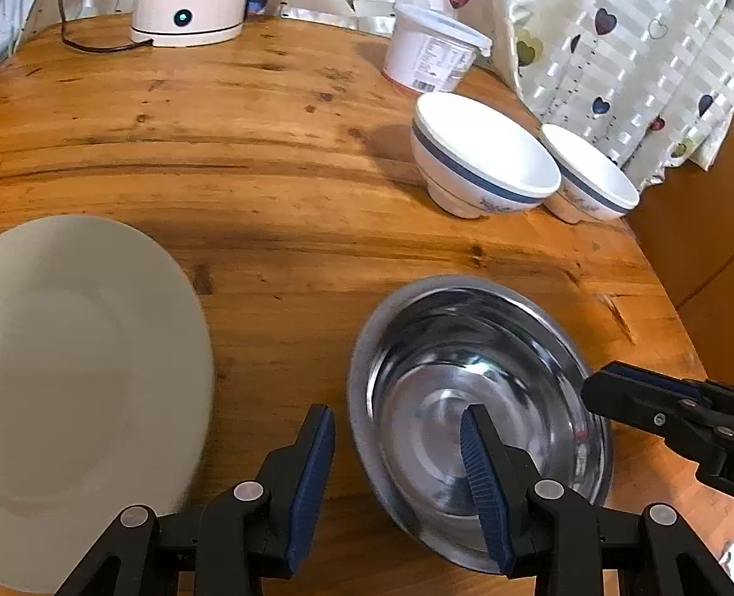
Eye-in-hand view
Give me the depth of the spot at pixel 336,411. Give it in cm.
16.6 centimetres
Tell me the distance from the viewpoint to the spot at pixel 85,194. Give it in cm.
18.8 centimetres
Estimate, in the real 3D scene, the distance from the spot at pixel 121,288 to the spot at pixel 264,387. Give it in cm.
7.4 centimetres
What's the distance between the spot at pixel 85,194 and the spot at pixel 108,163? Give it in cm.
3.2 centimetres
